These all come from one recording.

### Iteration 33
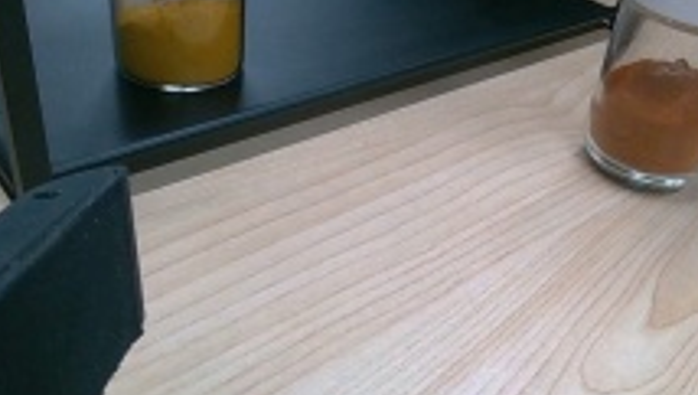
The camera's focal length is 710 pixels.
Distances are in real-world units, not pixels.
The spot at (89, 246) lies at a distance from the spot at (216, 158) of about 0.27m.

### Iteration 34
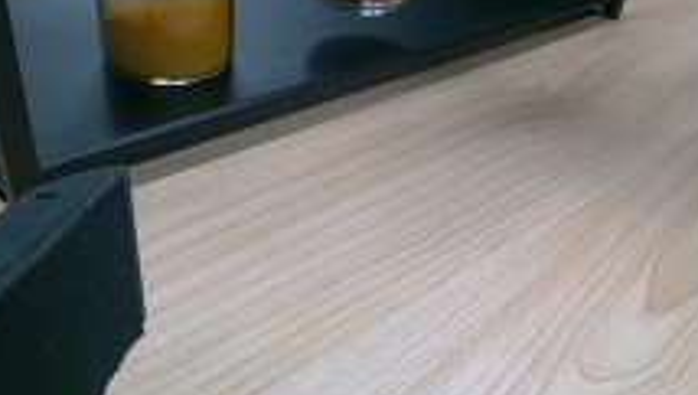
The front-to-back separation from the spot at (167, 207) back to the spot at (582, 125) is 0.10m.
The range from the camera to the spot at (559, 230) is 0.32m.
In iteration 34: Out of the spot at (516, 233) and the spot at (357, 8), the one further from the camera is the spot at (357, 8).
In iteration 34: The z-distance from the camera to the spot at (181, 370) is 0.24m.
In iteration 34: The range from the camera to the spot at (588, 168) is 0.37m.
